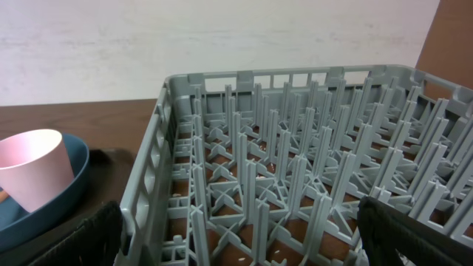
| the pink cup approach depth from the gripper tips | 13.8 cm |
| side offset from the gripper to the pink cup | left by 21.1 cm |
